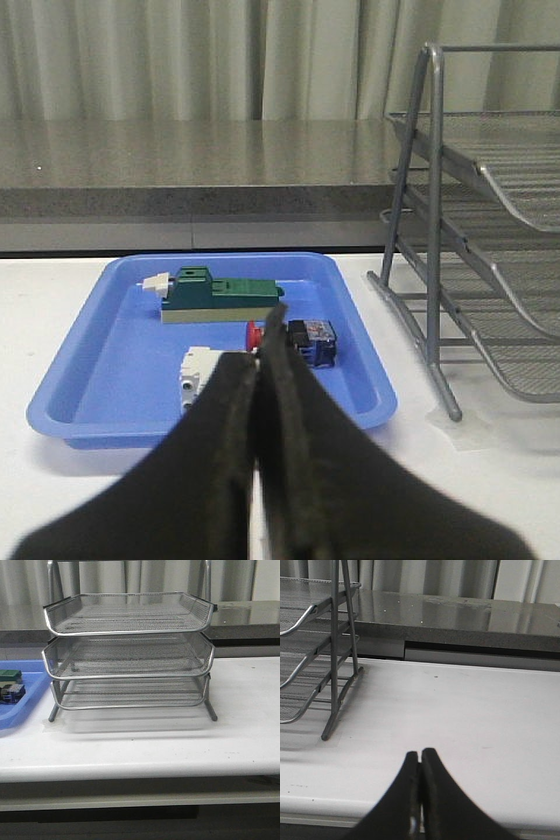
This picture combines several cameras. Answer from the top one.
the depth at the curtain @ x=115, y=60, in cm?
119.0 cm
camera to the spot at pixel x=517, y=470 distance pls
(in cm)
39.9 cm
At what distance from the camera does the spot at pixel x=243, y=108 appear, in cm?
124.8 cm
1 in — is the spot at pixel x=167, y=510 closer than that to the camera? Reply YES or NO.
NO
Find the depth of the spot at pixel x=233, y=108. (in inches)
49.5 in
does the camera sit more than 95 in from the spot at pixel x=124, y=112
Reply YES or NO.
NO
